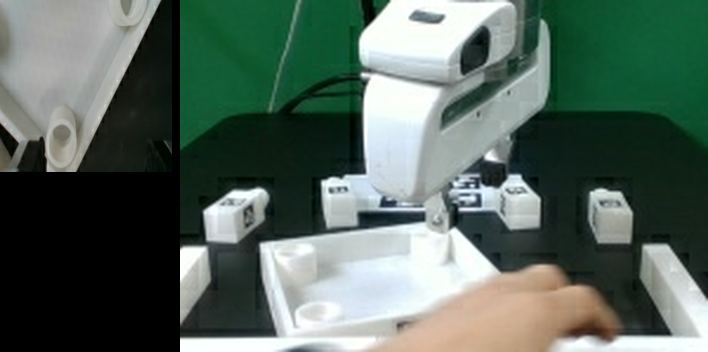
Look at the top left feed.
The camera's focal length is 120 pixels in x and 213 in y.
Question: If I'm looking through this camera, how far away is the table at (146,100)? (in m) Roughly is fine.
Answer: 0.17 m, roughly.

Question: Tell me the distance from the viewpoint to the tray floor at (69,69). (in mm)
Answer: 148 mm or so.

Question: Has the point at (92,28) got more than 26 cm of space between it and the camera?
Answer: no

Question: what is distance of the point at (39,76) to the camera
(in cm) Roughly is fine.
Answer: Somewhere near 14 cm.

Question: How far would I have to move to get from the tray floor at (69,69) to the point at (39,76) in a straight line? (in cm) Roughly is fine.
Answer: I get 4 cm.

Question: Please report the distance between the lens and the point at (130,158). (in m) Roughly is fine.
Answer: Maybe 0.18 m.

